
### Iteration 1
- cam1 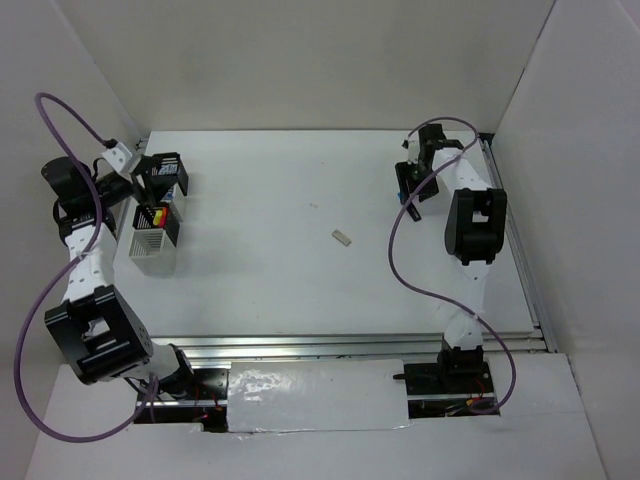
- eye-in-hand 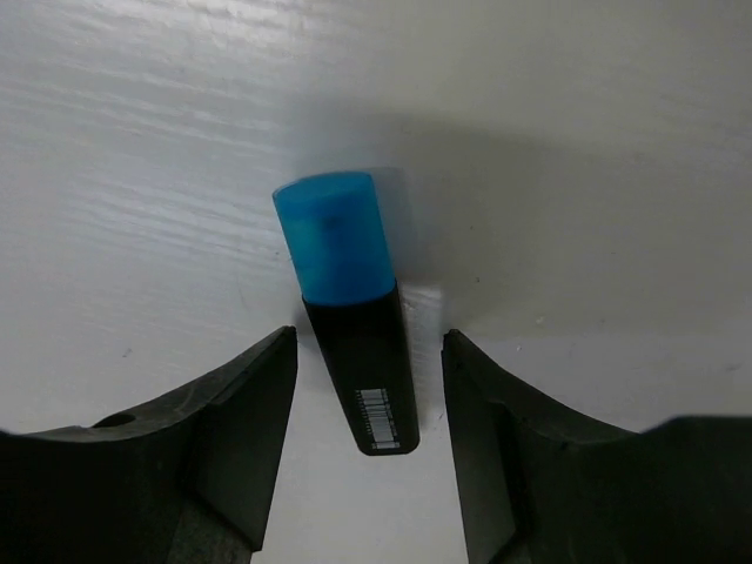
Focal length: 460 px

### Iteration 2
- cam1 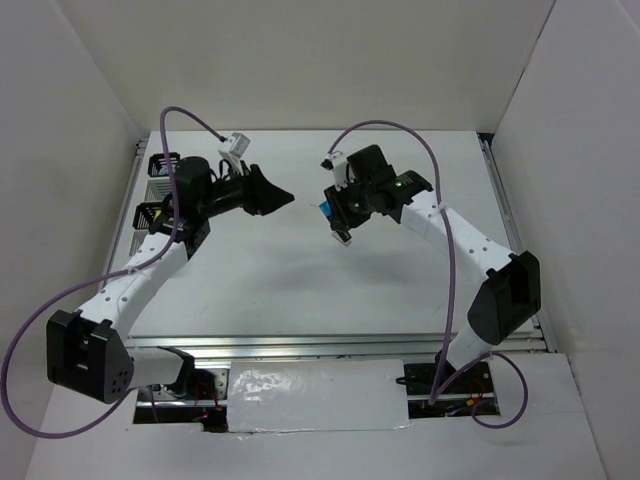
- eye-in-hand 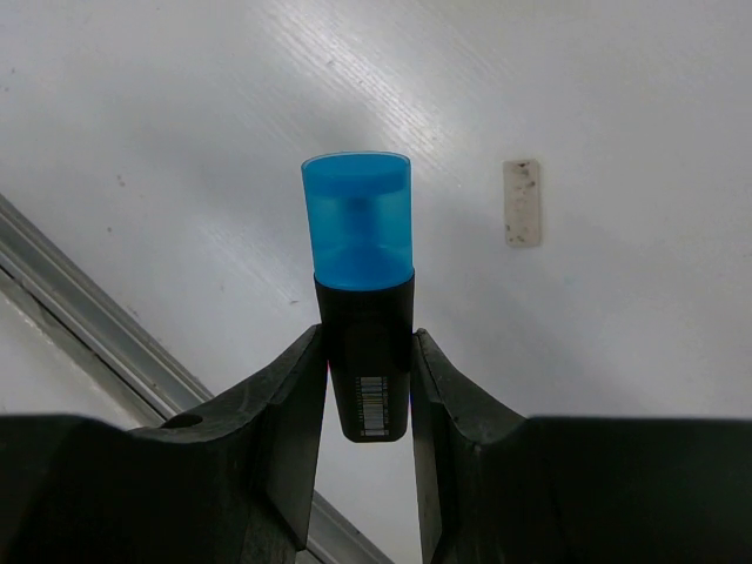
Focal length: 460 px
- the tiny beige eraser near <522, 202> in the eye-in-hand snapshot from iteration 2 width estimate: 0.9 in
